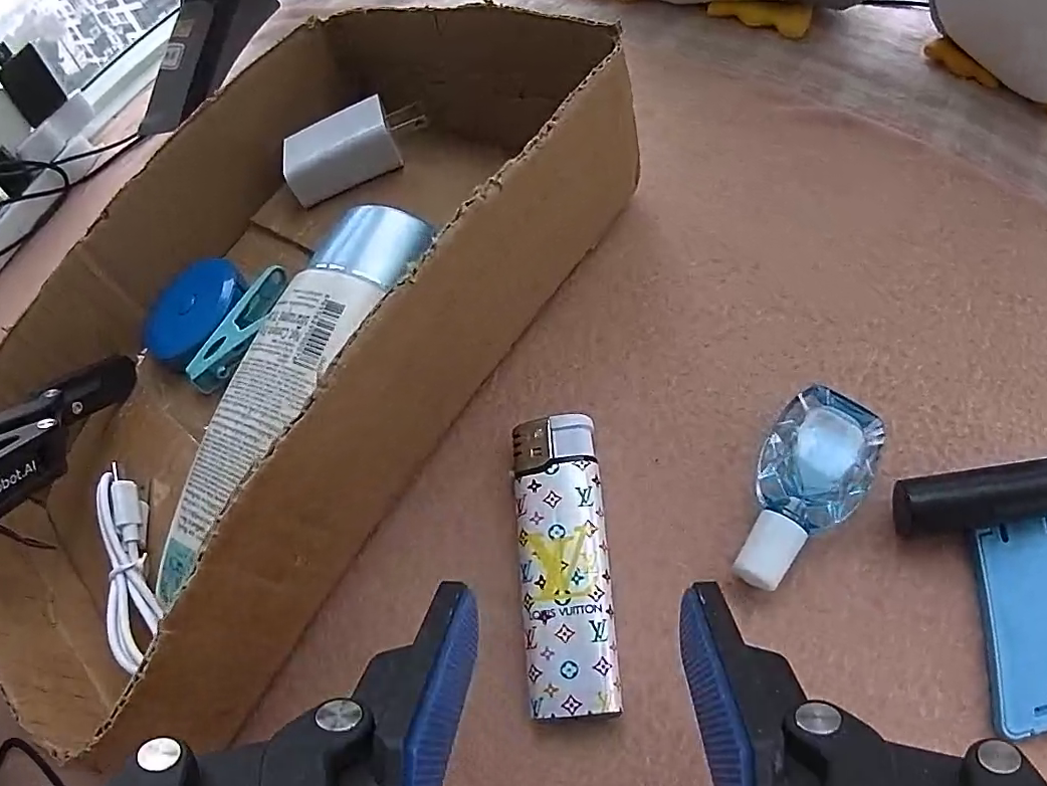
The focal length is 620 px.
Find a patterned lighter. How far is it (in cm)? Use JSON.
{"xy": [570, 576], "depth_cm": 15.3}
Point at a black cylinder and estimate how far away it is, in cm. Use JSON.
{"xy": [982, 496], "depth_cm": 13.6}
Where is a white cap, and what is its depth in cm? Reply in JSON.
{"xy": [772, 550], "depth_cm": 14.6}
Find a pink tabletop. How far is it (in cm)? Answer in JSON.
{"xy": [926, 264], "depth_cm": 18.7}
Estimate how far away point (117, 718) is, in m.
0.097
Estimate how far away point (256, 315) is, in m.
0.213
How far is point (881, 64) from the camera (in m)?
0.241
